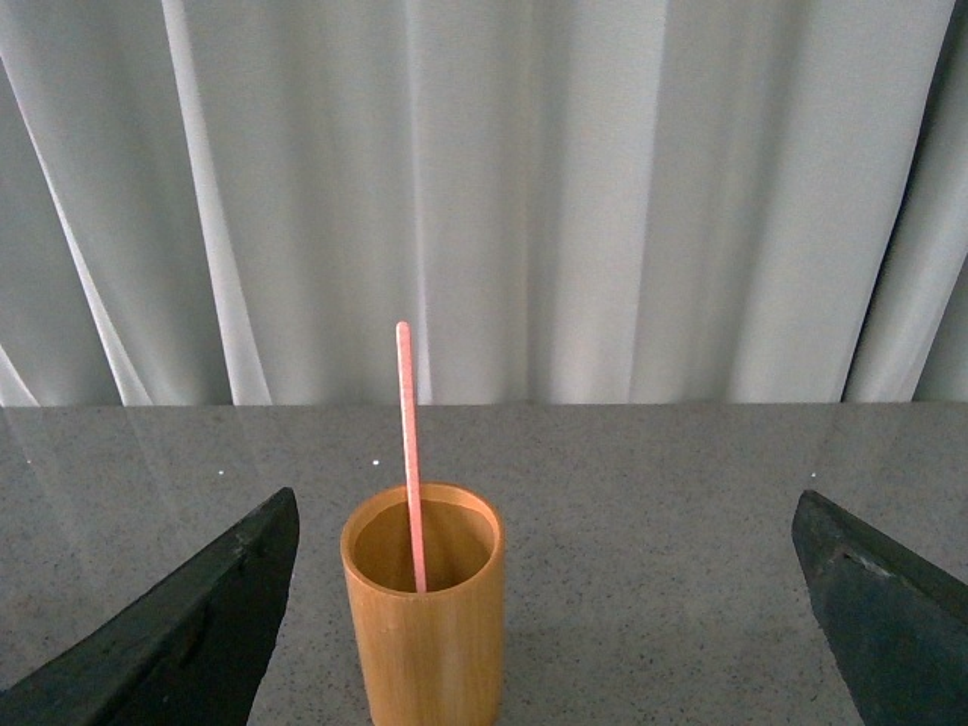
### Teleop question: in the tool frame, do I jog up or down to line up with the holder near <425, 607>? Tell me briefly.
Move down.

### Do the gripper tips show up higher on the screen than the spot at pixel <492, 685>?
Yes.

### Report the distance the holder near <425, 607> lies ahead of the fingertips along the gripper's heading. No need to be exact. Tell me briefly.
About 10 cm along the axis.

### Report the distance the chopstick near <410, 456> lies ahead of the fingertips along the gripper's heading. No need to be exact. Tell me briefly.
About 18 cm along the axis.

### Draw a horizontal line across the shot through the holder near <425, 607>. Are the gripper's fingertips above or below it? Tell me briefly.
In the shot, the gripper's fingertips are above the holder near <425, 607>.

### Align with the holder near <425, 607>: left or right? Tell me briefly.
Should be left.

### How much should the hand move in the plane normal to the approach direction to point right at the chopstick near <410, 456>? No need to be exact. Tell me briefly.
Move 5 cm left and 13 cm down.

